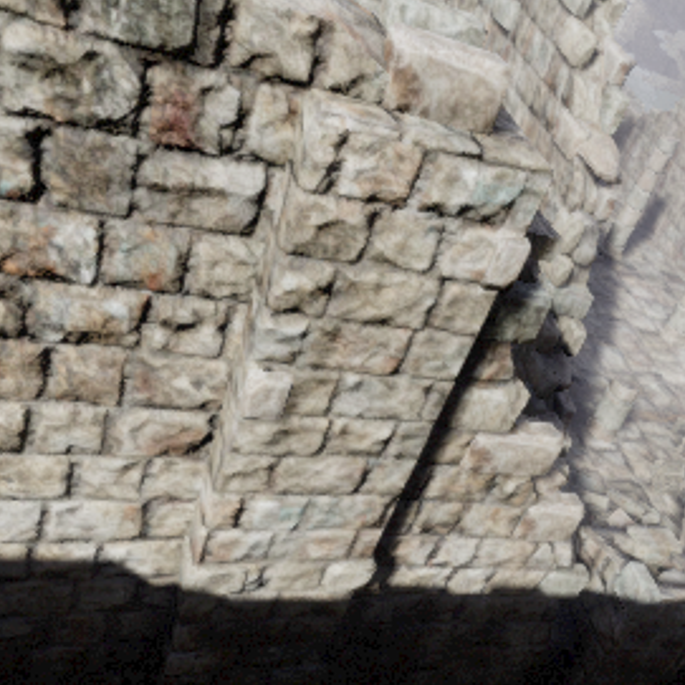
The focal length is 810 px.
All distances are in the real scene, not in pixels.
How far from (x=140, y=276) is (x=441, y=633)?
4.70m

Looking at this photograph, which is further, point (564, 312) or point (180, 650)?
point (564, 312)

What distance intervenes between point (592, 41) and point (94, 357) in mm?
8136

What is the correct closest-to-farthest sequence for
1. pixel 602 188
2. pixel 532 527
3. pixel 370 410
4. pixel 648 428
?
pixel 370 410
pixel 532 527
pixel 602 188
pixel 648 428

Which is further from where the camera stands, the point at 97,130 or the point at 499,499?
the point at 499,499

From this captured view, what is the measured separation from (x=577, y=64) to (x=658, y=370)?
349 inches

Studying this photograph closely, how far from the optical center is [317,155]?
4.16 m

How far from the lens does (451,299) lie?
15.8 ft

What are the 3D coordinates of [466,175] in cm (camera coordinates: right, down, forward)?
(67, -84, 435)

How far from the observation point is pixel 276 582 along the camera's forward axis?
6124mm

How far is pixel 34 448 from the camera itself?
17.6ft

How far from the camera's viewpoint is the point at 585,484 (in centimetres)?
1250

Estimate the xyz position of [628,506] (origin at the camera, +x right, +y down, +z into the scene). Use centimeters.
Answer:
(464, 265, 1239)

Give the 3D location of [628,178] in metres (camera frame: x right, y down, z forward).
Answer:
(9.02, -5.13, 25.34)

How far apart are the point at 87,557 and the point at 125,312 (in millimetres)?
2115

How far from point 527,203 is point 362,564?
310 centimetres

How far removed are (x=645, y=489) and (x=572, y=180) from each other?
6.07 metres

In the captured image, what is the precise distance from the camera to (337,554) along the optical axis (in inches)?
239

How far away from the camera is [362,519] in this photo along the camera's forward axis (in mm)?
5872

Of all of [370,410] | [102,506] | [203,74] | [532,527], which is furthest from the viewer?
[532,527]

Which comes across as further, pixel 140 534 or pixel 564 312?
pixel 564 312

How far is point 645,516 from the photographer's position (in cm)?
1196

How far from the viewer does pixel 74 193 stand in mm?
4433
